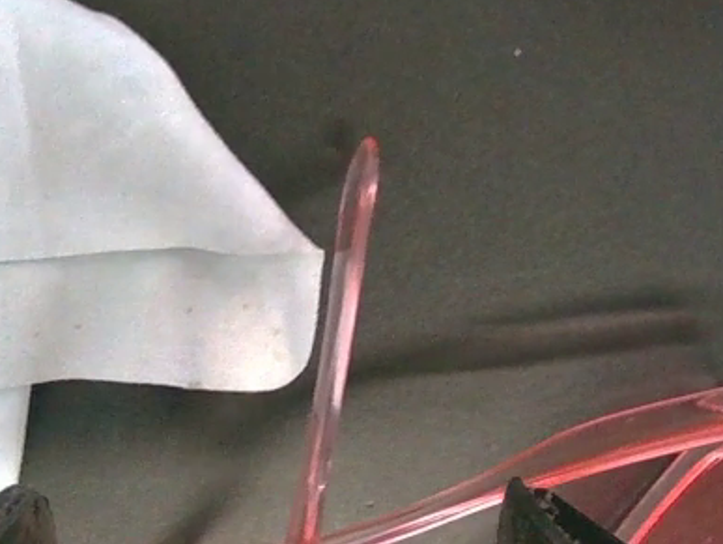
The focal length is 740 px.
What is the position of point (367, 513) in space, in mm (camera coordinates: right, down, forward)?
(1, 50, 153)

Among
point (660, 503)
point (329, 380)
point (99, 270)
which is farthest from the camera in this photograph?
point (660, 503)

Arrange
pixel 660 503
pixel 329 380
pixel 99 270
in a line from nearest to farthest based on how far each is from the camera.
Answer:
pixel 99 270 < pixel 329 380 < pixel 660 503

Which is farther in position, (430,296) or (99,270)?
(430,296)

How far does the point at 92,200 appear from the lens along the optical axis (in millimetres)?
126

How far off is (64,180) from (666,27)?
5.46 inches

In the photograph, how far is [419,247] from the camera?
0.514 ft

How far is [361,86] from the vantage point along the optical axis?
0.15 meters

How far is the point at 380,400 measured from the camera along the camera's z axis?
154 millimetres

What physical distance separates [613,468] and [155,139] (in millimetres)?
123

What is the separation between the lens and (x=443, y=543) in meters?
0.16

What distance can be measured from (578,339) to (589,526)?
9.3 cm

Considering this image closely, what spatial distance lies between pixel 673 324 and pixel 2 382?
0.15 m

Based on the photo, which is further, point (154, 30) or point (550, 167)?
point (550, 167)

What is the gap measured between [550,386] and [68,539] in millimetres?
119

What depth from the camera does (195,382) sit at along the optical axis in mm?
139

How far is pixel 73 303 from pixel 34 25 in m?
0.05

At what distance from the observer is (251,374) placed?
14.3 cm

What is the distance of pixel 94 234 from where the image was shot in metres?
0.13

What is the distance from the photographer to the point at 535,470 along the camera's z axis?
166 millimetres

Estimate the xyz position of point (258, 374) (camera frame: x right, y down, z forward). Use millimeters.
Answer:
(-20, 20, 143)

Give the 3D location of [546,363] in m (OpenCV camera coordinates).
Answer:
(0.040, 0.020, 0.167)
